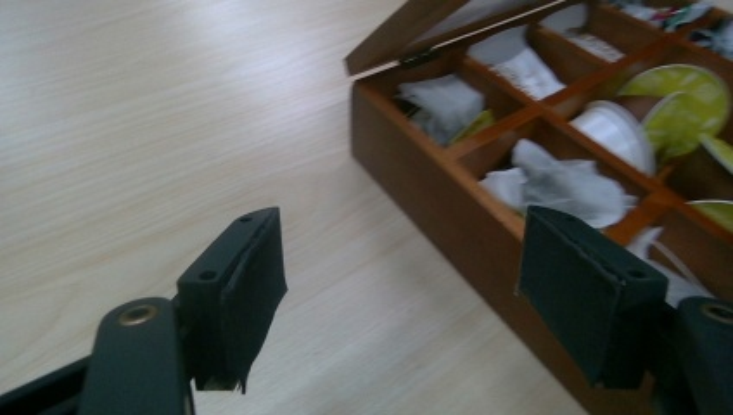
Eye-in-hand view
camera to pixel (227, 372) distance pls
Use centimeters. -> 7 centimeters
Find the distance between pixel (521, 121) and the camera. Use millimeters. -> 172 millimeters
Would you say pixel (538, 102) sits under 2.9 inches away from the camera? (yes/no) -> no
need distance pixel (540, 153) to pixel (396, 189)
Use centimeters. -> 7 centimeters
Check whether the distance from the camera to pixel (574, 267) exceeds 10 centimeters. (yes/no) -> no
